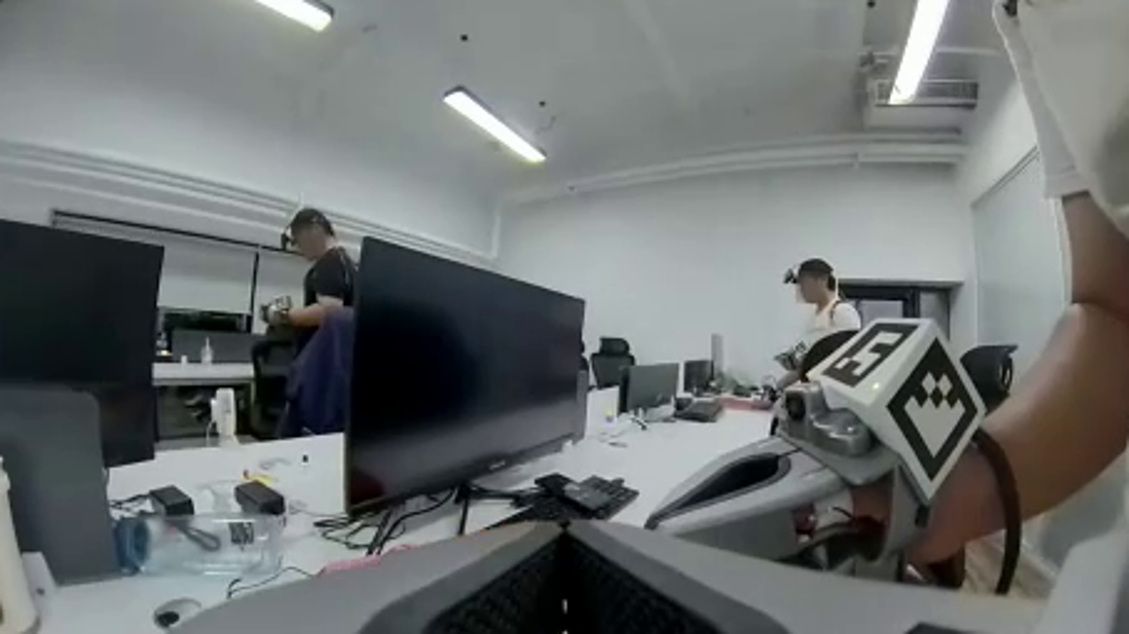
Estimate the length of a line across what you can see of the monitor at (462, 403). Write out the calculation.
Real span ≈ 36.8 cm
Opposite edges: (457, 483), (473, 267)
Span in pixels = √((473 − 457)² + (483 − 267)²) = 217 px
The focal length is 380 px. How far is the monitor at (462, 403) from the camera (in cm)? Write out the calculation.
Distance = focal length × real span / span in pixels = 380 × 36.8 / 217 = 64.4 cm
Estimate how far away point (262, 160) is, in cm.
252.2
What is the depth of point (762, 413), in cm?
195.3
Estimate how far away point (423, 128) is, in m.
3.57
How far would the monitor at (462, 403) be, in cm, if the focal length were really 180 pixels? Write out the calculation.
Distance = focal length × real span / span in pixels = 180 × 36.8 / 217 = 30.5 cm
